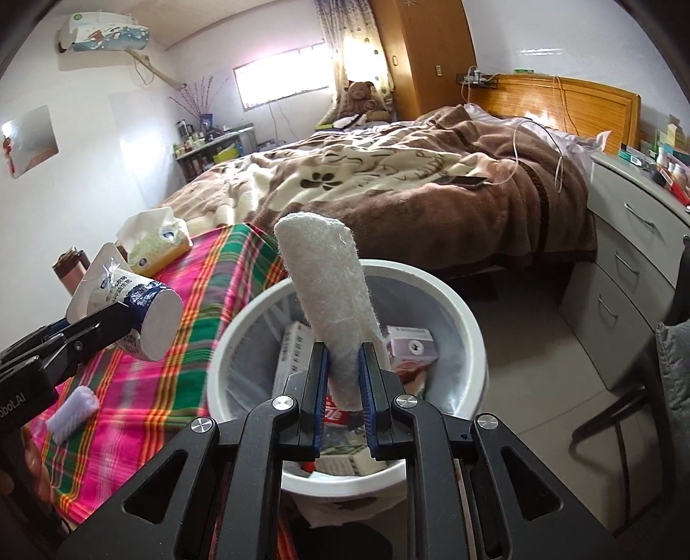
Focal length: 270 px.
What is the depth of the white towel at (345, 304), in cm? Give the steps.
True size ≈ 3.2 cm
Edges: (306, 318), (369, 297)
Size in the image = sqrt((369 - 306)^2 + (318 - 297)^2) = 66 px
Distance from the camera = focal length * true size / size in the image = 270 * 3.2 / 66 = 13.1 cm
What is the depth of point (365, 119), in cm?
203.8
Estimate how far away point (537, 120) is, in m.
0.867
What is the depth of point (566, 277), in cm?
68.6
